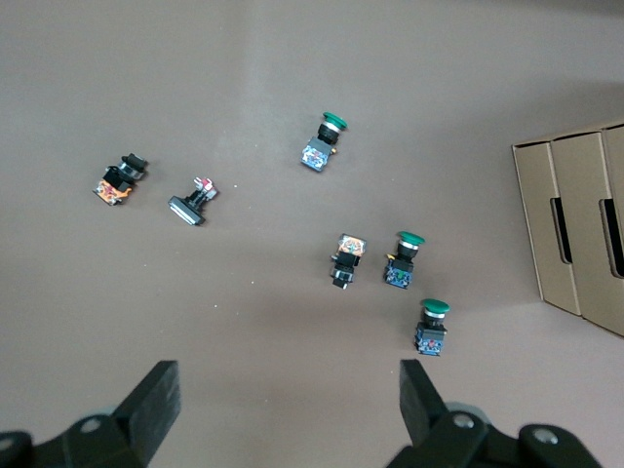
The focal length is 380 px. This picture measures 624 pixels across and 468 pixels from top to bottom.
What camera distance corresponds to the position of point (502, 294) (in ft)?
1.865

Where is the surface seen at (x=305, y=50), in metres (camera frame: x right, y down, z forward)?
(-0.012, -0.261, 0.528)

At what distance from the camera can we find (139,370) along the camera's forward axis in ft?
1.919

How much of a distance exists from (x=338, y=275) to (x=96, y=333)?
38.5 centimetres

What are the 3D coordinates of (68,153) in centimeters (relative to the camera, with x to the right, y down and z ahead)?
(-35.8, -12.0, 54.5)

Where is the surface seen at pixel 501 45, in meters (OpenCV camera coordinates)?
(0.264, -0.269, 0.527)

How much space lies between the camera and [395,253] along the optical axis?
1.844 feet

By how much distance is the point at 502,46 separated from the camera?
1.731 ft

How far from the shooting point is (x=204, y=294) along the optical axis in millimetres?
570

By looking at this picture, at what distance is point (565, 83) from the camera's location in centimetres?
53.3

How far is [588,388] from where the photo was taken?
23.08 inches

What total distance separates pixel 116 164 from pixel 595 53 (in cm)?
70.3

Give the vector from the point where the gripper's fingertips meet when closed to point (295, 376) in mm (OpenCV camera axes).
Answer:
(-18, 160, 422)

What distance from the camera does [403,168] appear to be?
21.55 inches

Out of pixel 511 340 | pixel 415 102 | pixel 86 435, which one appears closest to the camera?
pixel 86 435

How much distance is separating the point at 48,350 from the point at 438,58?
73.0 centimetres

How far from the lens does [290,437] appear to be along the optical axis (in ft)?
1.962

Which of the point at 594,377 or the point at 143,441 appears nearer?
the point at 143,441

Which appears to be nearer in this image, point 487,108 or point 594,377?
point 487,108

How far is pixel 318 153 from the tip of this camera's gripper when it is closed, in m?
0.395

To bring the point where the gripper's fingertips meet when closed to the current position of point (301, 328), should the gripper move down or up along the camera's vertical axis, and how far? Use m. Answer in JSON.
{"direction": "down", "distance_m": 0.081}

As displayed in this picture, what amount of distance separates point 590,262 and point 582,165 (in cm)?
11.6

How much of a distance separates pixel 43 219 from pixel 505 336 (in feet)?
2.363

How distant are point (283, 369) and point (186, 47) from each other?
0.494 metres

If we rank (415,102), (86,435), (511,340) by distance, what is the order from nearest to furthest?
(86,435) < (415,102) < (511,340)

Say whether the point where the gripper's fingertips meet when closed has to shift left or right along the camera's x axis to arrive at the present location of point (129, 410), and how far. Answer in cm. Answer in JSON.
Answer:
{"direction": "left", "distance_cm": 4.6}
